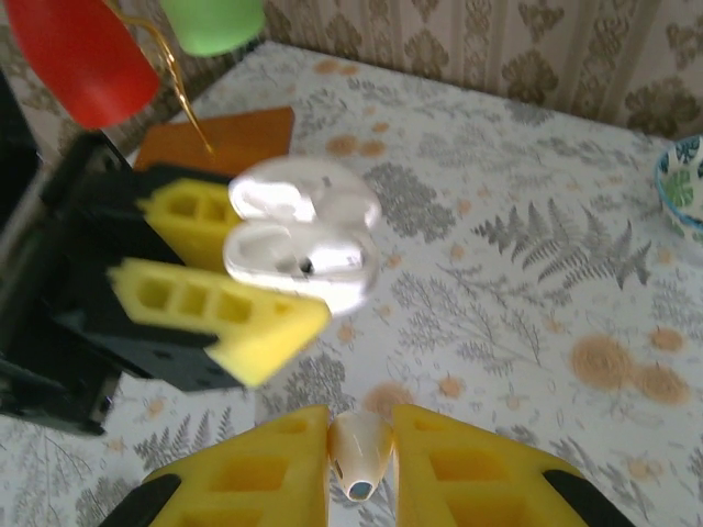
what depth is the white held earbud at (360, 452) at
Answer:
~80 mm
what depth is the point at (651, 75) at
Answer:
~429 mm
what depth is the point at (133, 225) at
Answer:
~142 mm
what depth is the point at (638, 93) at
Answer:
~450 mm
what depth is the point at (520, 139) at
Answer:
~487 mm
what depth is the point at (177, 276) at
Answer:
~131 mm
